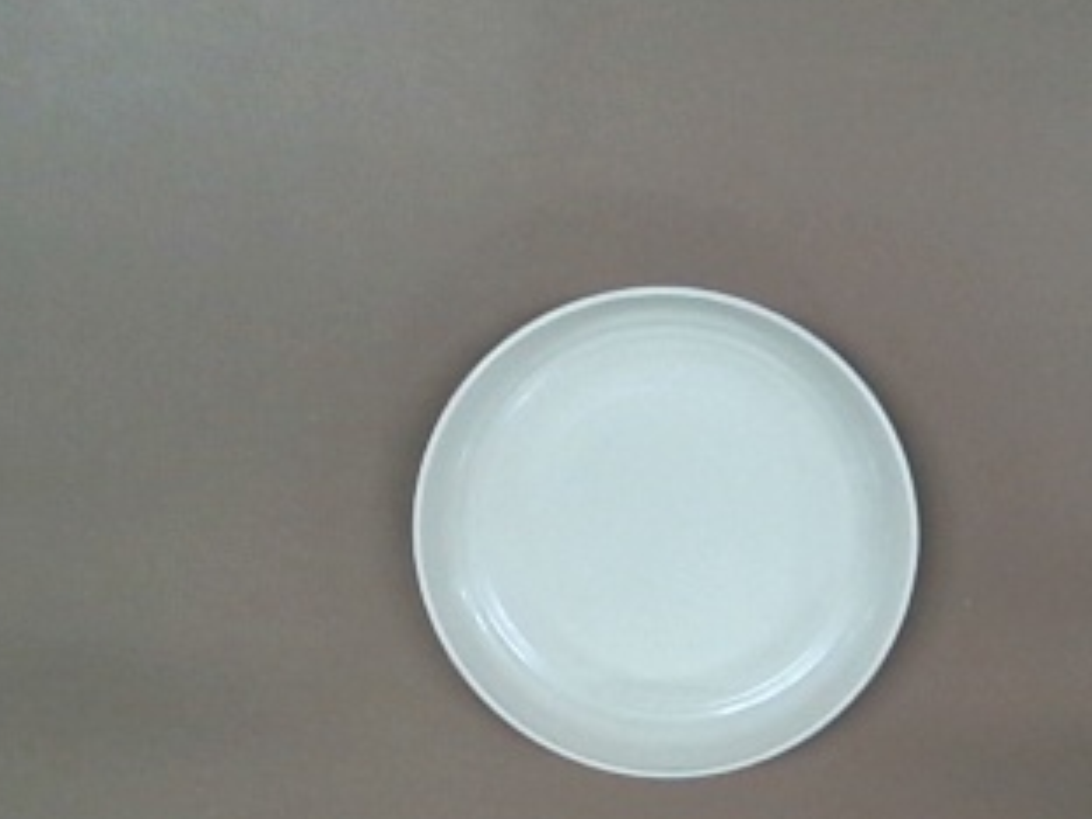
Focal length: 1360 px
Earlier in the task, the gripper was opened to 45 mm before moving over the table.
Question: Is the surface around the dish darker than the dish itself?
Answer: Yes, the surface around it is darker.

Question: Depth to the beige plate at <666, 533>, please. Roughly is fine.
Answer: around 55 cm

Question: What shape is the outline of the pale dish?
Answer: Its outline is round.

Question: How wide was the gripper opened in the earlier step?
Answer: The gripper was opened to 45 mm.

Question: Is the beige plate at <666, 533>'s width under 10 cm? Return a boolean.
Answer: false

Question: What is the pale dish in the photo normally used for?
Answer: It is normally used for holding or serving food.

